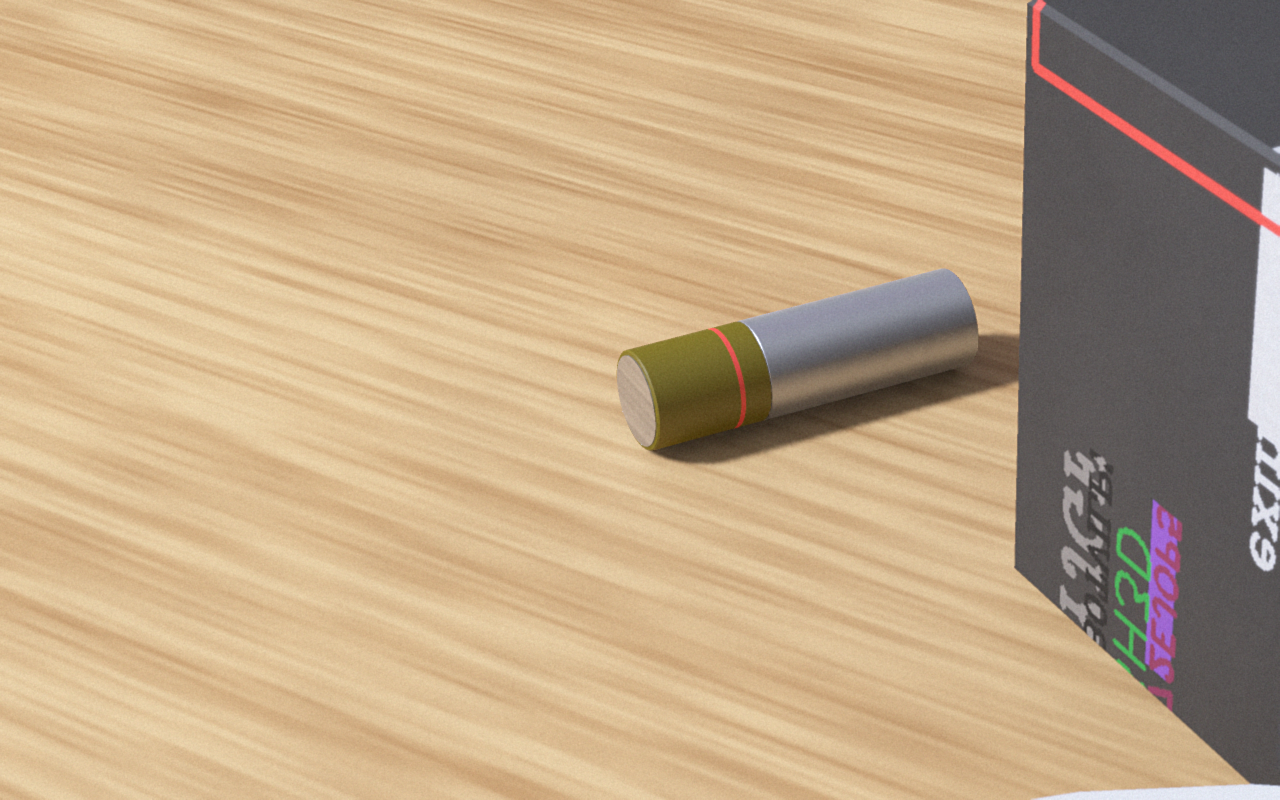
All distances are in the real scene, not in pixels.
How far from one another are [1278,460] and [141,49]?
0.278 meters

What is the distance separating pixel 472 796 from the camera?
0.372 metres

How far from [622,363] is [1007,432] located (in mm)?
54

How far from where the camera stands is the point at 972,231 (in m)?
0.489

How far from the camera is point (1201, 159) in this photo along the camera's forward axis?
341mm

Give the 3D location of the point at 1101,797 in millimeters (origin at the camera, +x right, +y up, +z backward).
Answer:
(48, -41, -330)

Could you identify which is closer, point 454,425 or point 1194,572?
point 1194,572

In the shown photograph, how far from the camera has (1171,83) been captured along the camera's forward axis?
0.345 m

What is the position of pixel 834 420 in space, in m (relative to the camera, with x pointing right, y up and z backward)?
(0.027, -0.003, -0.442)

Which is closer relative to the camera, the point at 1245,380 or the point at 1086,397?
the point at 1245,380

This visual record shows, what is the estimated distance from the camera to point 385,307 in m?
0.475

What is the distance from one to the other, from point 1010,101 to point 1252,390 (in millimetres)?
190

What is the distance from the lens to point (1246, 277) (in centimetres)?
33.9

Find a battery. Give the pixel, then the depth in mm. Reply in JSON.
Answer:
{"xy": [796, 358], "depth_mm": 435}

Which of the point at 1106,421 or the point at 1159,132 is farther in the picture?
the point at 1106,421

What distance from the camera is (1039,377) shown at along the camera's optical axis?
387 mm

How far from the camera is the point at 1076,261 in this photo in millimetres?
372

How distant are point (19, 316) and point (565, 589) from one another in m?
0.115
